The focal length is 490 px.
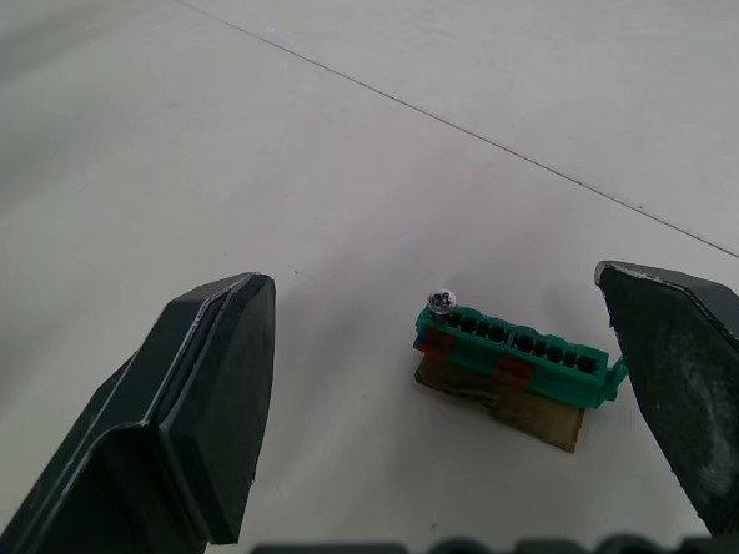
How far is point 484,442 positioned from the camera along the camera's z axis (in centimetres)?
11.5

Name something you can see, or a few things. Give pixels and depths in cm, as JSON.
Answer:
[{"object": "small green strip", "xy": [509, 351], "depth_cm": 11.1}]

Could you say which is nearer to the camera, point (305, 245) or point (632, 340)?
point (632, 340)

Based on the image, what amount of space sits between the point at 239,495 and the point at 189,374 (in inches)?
0.86

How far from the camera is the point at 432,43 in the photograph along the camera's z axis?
24.4 centimetres

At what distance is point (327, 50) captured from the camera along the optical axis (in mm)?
243

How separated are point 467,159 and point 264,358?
0.122m

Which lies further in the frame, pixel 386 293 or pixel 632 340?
pixel 386 293

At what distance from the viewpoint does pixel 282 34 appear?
0.257 m

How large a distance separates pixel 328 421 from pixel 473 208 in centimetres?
8.6

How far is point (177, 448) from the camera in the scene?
2.27 inches

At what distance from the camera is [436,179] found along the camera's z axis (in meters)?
0.174

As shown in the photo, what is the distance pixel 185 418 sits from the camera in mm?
59

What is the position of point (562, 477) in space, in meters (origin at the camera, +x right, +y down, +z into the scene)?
(0.043, 0.045, 0.108)

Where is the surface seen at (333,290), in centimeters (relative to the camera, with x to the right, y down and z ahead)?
(-1.0, 0.4, 14.1)

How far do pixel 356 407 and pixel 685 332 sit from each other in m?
0.073

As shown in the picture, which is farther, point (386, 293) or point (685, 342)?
point (386, 293)

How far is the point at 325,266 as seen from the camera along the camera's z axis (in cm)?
14.8
